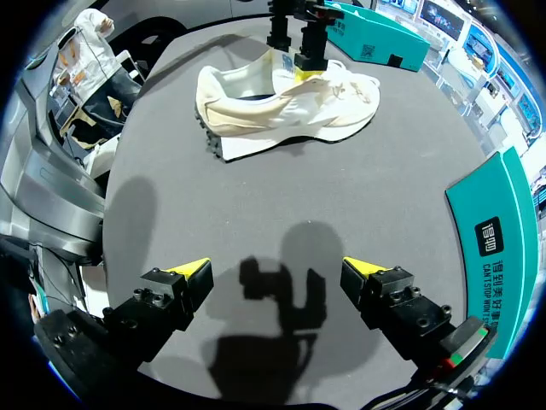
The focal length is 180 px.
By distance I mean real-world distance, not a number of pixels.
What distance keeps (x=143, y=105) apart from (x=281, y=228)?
0.448m

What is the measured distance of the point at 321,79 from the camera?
0.556ft

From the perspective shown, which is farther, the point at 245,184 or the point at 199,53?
the point at 199,53

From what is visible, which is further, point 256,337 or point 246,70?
point 246,70

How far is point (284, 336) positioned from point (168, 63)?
762 mm

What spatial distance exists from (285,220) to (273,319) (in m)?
0.118

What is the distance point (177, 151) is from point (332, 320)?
1.074ft

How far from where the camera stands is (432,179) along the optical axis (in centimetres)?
22.6

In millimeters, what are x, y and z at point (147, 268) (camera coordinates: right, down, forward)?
(-181, 101, 191)

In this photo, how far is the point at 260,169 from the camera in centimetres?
23.9

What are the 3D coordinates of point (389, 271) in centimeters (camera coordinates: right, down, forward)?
(5.4, 3.6, 6.9)

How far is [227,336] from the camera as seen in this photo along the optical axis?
16.2 centimetres

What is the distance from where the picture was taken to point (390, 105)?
0.949 feet

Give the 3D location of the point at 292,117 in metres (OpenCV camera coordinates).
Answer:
(0.019, -0.097, 0.207)

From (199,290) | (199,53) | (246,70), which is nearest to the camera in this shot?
(199,290)

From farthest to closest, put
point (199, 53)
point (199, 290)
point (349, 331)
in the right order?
1. point (199, 53)
2. point (349, 331)
3. point (199, 290)

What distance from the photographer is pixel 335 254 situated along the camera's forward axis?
0.196 meters

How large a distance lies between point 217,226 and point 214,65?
415mm

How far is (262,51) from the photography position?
375mm

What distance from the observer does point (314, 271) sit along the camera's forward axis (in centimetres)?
19.0

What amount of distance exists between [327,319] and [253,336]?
87mm

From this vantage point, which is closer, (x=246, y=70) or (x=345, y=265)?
(x=345, y=265)

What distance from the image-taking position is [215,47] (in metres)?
0.415
